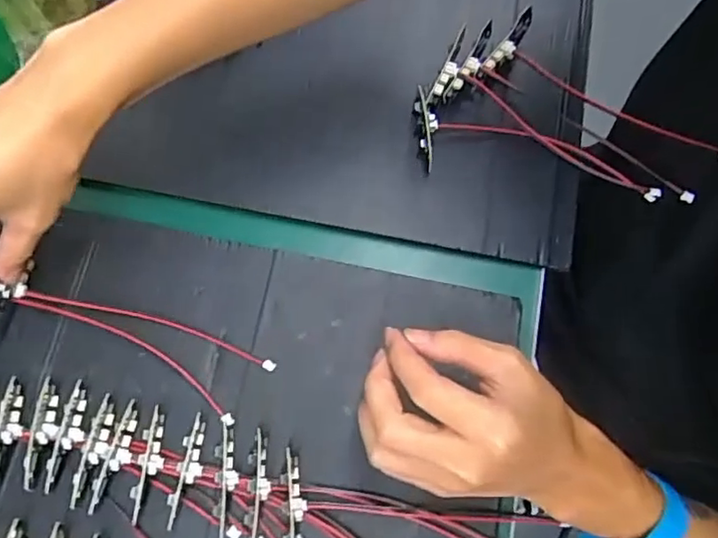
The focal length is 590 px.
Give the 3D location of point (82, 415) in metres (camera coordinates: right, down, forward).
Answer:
(-0.169, 0.090, 0.361)

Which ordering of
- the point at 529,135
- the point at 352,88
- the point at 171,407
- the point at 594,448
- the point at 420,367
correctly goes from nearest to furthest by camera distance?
the point at 420,367
the point at 594,448
the point at 171,407
the point at 529,135
the point at 352,88

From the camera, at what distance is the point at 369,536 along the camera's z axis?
1.156 ft

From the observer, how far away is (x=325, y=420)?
369mm

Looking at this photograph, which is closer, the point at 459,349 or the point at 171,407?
the point at 459,349

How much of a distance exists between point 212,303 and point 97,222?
97 mm

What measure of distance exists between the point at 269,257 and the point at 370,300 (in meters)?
0.07

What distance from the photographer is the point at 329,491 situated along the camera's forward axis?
35.4 centimetres

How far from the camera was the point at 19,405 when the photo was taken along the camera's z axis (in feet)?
1.19

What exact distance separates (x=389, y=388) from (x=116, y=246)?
0.22 metres

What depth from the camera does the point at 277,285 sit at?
392 mm

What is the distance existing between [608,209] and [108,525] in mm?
408

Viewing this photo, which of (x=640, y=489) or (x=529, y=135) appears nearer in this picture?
(x=640, y=489)

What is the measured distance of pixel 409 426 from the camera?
29.0 cm

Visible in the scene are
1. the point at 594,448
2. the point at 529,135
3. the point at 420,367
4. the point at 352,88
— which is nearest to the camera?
the point at 420,367

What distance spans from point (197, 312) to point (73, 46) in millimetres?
175

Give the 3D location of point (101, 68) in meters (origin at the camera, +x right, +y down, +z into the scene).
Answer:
(-0.130, -0.101, 0.292)

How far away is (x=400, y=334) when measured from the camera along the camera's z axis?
31.8cm

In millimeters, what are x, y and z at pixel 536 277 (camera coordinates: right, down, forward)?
(119, 6, 399)

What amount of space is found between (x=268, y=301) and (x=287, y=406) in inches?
2.72

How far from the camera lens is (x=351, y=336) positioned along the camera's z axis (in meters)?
0.39

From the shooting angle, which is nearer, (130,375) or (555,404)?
(555,404)

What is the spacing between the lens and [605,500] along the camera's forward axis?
33.5cm
